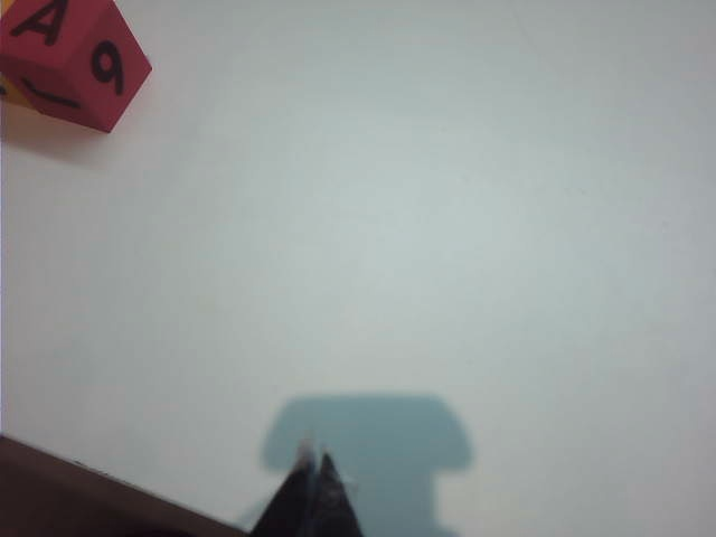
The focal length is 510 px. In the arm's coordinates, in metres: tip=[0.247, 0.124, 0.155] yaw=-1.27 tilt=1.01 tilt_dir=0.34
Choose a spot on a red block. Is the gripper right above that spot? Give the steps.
Red block: pixel (71, 53)
Spot straight below the gripper: (362, 495)
Error right in the image ≈ -0.146 m
Error up in the image ≈ 0.193 m
Image right, in the arm's axes = (cos(yaw), sin(yaw)) = (cos(-1.27), sin(-1.27)) = (0.296, -0.955)
Image up, in the arm's axes = (-sin(yaw), cos(yaw)) = (0.955, 0.296)
Move = error right × image right + error up × image up = -0.146 × (0.296, -0.955) + 0.193 × (0.955, 0.296) = (0.141, 0.197) m
New position = tip + move = (0.247, 0.124) + (0.141, 0.197) = (0.388, 0.321) m
Length of the move = √(0.141² + 0.197²) = 0.242 m
Lined up (within 0.02 m)? 0.242 ≥ 0.02, so no
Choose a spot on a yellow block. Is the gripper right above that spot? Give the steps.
Yellow block: pixel (8, 92)
Spot straight below the gripper: (362, 495)
Error right in the image ≈ -0.207 m
Error up in the image ≈ 0.203 m
Image right, in the arm's axes = (cos(yaw), sin(yaw)) = (cos(-1.27), sin(-1.27)) = (0.296, -0.955)
Image up, in the arm's axes = (-sin(yaw), cos(yaw)) = (0.955, 0.296)
Move = error right × image right + error up × image up = -0.207 × (0.296, -0.955) + 0.203 × (0.955, 0.296) = (0.133, 0.258) m
New position = tip + move = (0.247, 0.124) + (0.133, 0.258) = (0.380, 0.382) m
Length of the move = √(0.133² + 0.258²) = 0.290 m
Lined up (within 0.02 m)? 0.290 ≥ 0.02, so no
